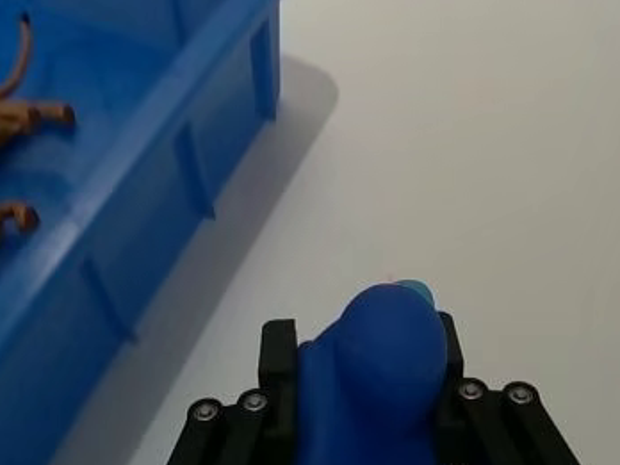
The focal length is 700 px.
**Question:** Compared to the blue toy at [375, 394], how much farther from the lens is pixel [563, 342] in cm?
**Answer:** 6.7 cm

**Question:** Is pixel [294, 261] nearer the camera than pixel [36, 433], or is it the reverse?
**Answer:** pixel [36, 433]

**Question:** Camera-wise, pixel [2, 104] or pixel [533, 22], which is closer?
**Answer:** pixel [2, 104]

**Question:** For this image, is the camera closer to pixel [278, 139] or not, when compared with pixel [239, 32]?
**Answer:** no

